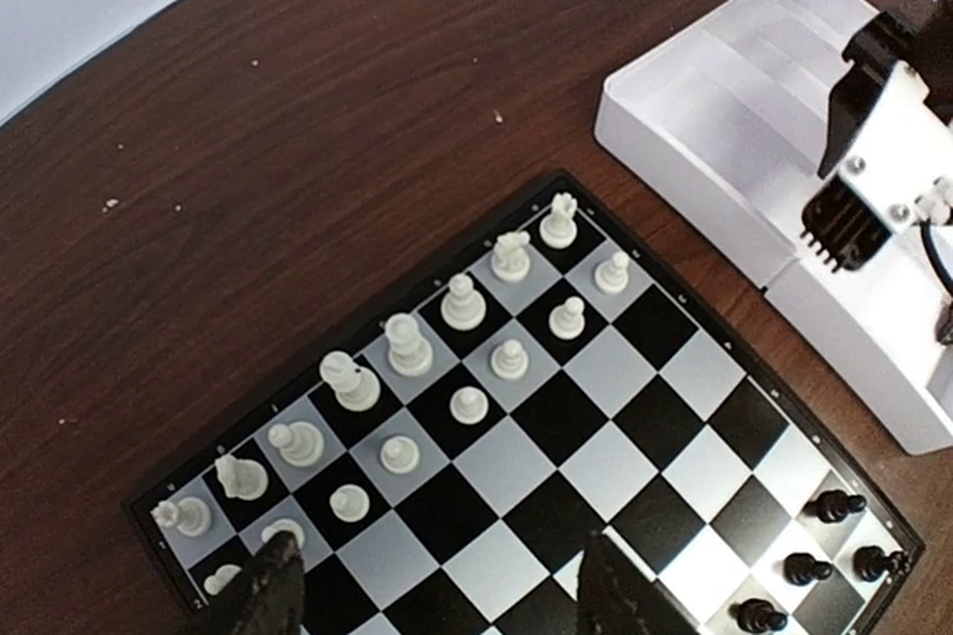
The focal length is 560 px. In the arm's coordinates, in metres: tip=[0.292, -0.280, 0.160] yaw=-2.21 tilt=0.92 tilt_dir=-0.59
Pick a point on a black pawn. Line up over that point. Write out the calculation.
Black pawn: at (759, 617)
Spot straight below the gripper: (461, 555)
Gap right in the image ≈ 0.124 m
Gap up in the image ≈ -0.038 m
Image right, in the arm's axes = (cos(yaw), sin(yaw)) = (cos(-2.21), sin(-2.21)) = (-0.597, -0.803)
Image up, in the arm's axes = (-sin(yaw), cos(yaw)) = (0.803, -0.597)
Move = gap right * image right + gap up * image up = 0.124 * (-0.597, -0.803) + (-0.038) * (0.803, -0.597) = (-0.105, -0.077) m
New position = tip + move = (0.292, -0.280) + (-0.105, -0.077) = (0.187, -0.357) m
Distance to move = sqrt((-0.105)^2 + (-0.077)^2) = 0.130 m
Lined up to begin with (within 0.02 m)? 0.130 >= 0.02, so no
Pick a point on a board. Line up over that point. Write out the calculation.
Board: at (647, 431)
Spot straight below the gripper: (461, 555)
Gap right in the image ≈ 0.080 m
Gap up in the image ≈ 0.050 m
Image right, in the arm's axes = (cos(yaw), sin(yaw)) = (cos(-2.21), sin(-2.21)) = (-0.597, -0.803)
Image up, in the arm's axes = (-sin(yaw), cos(yaw)) = (0.803, -0.597)
Move = gap right * image right + gap up * image up = 0.080 * (-0.597, -0.803) + 0.050 * (0.803, -0.597) = (-0.008, -0.094) m
New position = tip + move = (0.292, -0.280) + (-0.008, -0.094) = (0.284, -0.374) m
Distance to move = sqrt((-0.008)^2 + (-0.094)^2) = 0.094 m
Lined up to begin with (within 0.02 m)? 0.094 >= 0.02, so no
